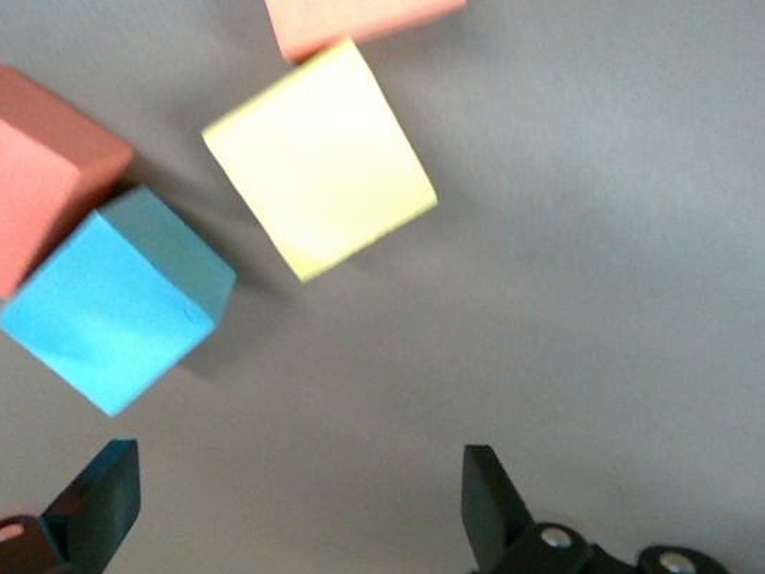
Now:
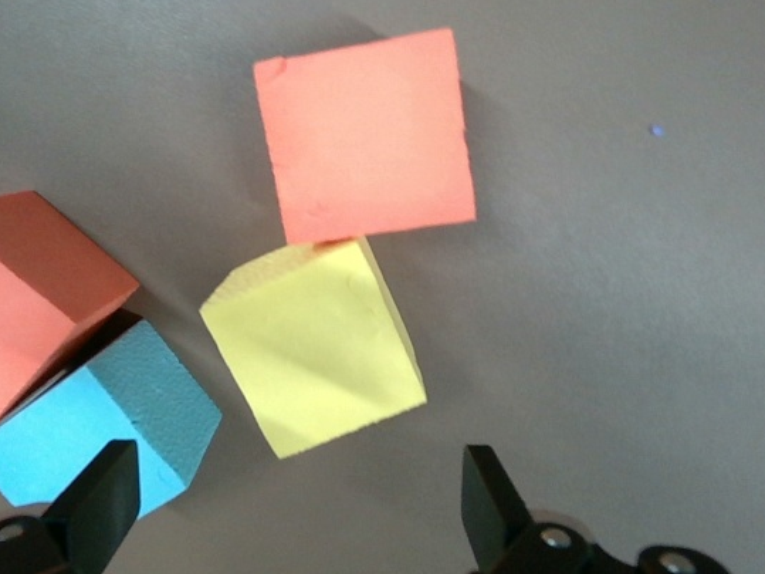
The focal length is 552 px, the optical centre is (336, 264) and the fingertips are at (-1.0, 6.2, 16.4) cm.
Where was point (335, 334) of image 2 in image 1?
[340, 143]
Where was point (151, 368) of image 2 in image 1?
[160, 227]
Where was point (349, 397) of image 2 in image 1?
[362, 206]
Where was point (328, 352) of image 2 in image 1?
[336, 162]
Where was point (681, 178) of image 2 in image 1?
out of view
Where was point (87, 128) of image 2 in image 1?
out of view
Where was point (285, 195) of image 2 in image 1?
out of view
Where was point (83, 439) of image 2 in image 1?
[108, 292]
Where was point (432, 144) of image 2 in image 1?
out of view
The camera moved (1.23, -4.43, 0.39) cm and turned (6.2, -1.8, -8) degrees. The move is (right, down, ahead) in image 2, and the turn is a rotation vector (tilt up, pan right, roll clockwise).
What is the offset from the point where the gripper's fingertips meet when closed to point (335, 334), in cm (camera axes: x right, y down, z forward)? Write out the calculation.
In image 1: (340, 143)
Lens distortion: small
Corrected for the turn = (340, 143) rotated by (-6.2, 1.8, 8) degrees = (370, 207)
Parallax in y = 207 - 334 = -127 px
Pixels from centre = 207 - 264 = -57 px
Depth = (focal length * move down - pixels from centre * move ahead) / parallax = (552 * (-4.43) - (-57) * 0.39) / (-127) = (-2445.36 - (-22.23)) / (-127) = -2423.13 / (-127) = 19.1 cm
Right of the camera = (x - centre x) * depth / focal length = (335 - 336) * 19.1 / 552 = 0.0 cm
Down from the camera = (y - centre y) * depth / focal length = (334 - 264) * 19.1 / 552 = 2.4 cm
From the fingertips = (right, down, depth) - fingertips = (0.0, 2.4, 19.1) - (-1.0, 6.2, 16.4) = (1.0, -3.8, 2.7) cm
Would the fingertips close on that exact spot? no
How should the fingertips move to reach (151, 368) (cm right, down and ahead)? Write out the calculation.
In image 1: (160, 227)
Lens distortion: small
Corrected for the turn = (160, 227) rotated by (-6.2, 1.8, 8) degrees = (182, 264)
Parallax in y = 264 - 368 = -104 px
Pixels from centre = 264 - 264 = 0 px
Depth = (focal length * move down - pixels from centre * move ahead) / parallax = (552 * (-4.43) - 0 * 0.39) / (-104) = (-2445.36 - 0) / (-104) = -2445.36 / (-104) = 23.5 cm
Right of the camera = (x - centre x) * depth / focal length = (151 - 336) * 23.5 / 552 = -7.9 cm
Down from the camera = (y - centre y) * depth / focal length = (368 - 264) * 23.5 / 552 = 4.4 cm
From the fingertips = (right, down, depth) - fingertips = (-7.9, 4.4, 23.5) - (-1.0, 6.2, 16.4) = (-6.9, -1.8, 7.1) cm
Would the fingertips close on that exact spot? no
